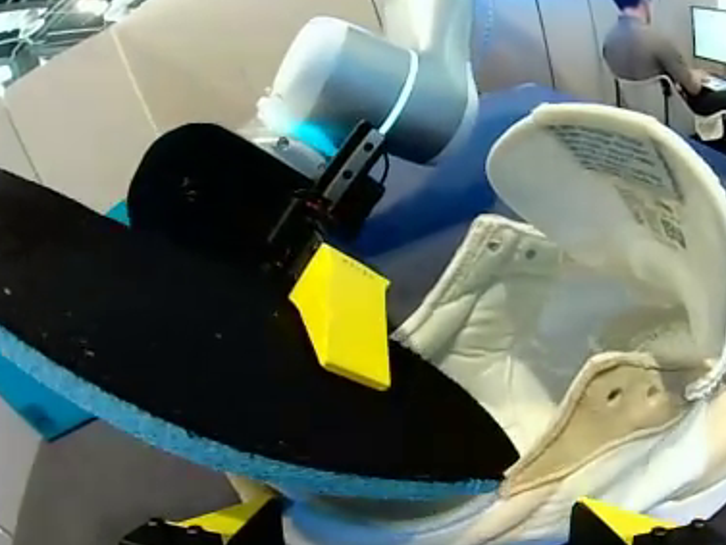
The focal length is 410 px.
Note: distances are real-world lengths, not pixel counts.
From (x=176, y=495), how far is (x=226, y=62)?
2431 mm

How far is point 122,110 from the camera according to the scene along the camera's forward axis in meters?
2.10

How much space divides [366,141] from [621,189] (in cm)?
11.0

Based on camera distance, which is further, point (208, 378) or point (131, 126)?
point (131, 126)

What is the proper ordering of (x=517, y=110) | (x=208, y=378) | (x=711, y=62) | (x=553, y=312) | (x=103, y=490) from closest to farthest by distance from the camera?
1. (x=208, y=378)
2. (x=553, y=312)
3. (x=103, y=490)
4. (x=517, y=110)
5. (x=711, y=62)

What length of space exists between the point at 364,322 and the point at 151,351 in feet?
0.19

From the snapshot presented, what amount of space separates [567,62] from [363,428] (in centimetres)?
229.9

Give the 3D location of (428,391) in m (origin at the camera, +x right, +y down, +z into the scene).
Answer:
(0.017, 0.032, 0.104)

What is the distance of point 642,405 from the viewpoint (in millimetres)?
85

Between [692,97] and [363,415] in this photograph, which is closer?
[363,415]

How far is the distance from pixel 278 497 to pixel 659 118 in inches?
85.00

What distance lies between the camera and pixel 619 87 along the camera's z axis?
1.62m

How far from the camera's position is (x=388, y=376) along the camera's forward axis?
0.322 feet

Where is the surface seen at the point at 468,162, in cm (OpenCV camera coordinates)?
(13.6, -15.1, 52.3)

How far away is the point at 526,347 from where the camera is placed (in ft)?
0.51

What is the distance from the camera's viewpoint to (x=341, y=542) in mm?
103

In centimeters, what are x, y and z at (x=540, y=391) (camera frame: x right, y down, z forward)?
(7.3, 4.8, 15.2)

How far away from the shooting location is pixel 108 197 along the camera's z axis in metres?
2.12

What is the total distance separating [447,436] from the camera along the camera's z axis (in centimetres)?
9.0

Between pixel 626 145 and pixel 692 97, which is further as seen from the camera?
pixel 692 97

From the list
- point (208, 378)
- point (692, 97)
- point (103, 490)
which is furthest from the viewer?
point (692, 97)

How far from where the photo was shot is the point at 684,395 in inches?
3.38

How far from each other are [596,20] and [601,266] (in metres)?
2.26
